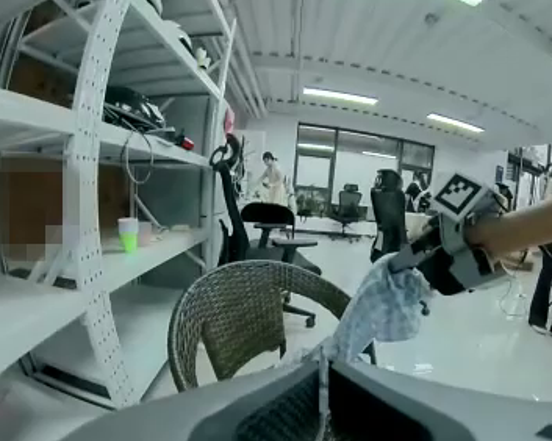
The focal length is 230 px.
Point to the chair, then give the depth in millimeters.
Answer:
(229, 311), 553 millimeters

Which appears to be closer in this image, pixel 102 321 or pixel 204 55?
pixel 102 321

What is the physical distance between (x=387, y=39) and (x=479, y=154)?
4.184 m

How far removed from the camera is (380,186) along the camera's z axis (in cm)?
179.1

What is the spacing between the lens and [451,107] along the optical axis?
3.306m

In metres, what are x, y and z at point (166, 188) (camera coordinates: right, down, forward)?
(-0.741, -0.223, 1.584)

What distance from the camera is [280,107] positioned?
4884 mm

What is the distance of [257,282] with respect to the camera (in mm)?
640

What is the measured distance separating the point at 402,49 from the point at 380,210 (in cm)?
229.0

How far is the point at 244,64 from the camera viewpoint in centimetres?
283.2

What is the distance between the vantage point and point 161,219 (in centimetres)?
160.4

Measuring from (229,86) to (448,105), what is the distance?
3672 mm

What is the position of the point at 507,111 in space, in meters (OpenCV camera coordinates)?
(3.938, -2.099, 2.841)

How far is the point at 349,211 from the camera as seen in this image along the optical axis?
16.259 feet

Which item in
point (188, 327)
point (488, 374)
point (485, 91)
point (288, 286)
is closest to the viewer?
point (188, 327)

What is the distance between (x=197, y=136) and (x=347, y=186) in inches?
155.98

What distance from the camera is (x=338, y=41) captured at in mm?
2598
